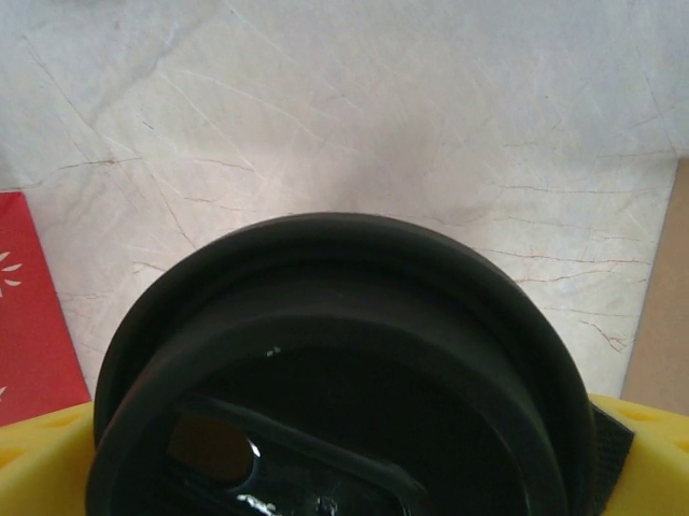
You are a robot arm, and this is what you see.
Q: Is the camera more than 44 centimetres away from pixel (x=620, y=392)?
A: Nope
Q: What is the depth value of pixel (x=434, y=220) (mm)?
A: 170 millimetres
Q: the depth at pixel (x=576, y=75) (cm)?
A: 15.2 centimetres
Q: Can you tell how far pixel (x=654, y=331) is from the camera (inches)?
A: 6.3 inches
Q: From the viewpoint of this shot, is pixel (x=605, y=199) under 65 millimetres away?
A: Nope
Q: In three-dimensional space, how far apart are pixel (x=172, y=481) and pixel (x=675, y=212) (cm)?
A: 18.2 centimetres
